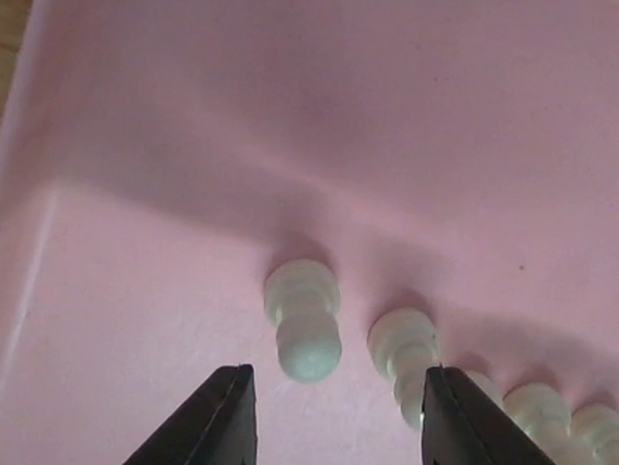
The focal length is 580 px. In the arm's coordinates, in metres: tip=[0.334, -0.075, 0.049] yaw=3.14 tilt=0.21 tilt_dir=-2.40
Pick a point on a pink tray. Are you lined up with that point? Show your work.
Pink tray: at (377, 52)
Spot straight below the gripper: (335, 376)
Gap right in the picture ≈ 0.013 m
Gap up in the picture ≈ 0.054 m
Picture right, in the arm's axes = (cos(yaw), sin(yaw)) = (cos(3.14), sin(3.14)) = (-1.000, 0.002)
Picture up, in the arm's axes = (-sin(yaw), cos(yaw)) = (-0.002, -1.000)
Move = gap right × picture right + gap up × picture up = 0.013 × (-1.000, 0.002) + 0.054 × (-0.002, -1.000) = (-0.013, -0.054) m
Goal = tip + move = (0.334, -0.075) + (-0.013, -0.054) = (0.321, -0.129) m
Length of the move = √((-0.013)² + (-0.054)²) = 0.056 m
Lined up (within 0.02 m)? 0.056 ≥ 0.02, so no
